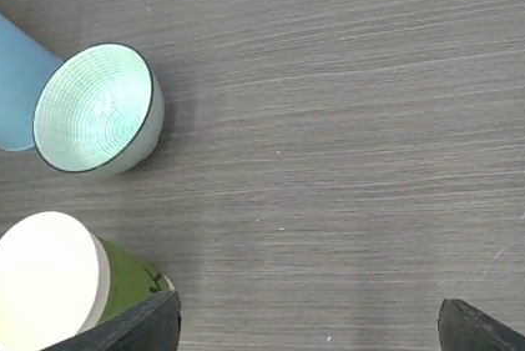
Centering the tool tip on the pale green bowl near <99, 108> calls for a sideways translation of 19 centimetres left.
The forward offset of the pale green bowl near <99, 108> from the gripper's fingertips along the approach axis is 28 centimetres.
